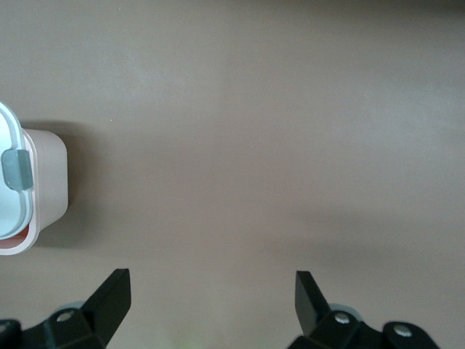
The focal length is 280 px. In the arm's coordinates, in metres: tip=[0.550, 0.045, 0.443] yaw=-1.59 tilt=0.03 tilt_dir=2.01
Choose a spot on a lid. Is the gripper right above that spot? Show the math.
Lid: at (15, 160)
Spot straight below the gripper: (233, 176)
Offset right in the image ≈ -0.333 m
Offset up in the image ≈ 0.052 m
Image right, in the arm's axes = (cos(yaw), sin(yaw)) = (cos(-1.59), sin(-1.59)) = (-0.019, -1.000)
Image up, in the arm's axes = (-sin(yaw), cos(yaw)) = (1.000, -0.019)
Move = offset right × image right + offset up × image up = -0.333 × (-0.019, -1.000) + 0.052 × (1.000, -0.019) = (0.058, 0.332) m
New position = tip + move = (0.550, 0.045) + (0.058, 0.332) = (0.608, 0.377) m
Distance to move = √(0.058² + 0.332²) = 0.337 m
Lined up (within 0.02 m)? 0.337 ≥ 0.02, so no
